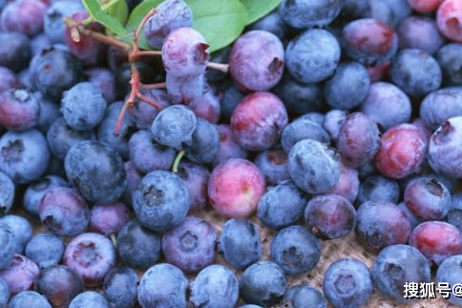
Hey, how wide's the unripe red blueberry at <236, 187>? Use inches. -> 0.6
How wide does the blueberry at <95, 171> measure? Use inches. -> 0.6
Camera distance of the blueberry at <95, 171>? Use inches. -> 10.5
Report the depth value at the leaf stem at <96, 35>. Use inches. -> 11.0
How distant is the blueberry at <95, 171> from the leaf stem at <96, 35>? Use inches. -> 1.3
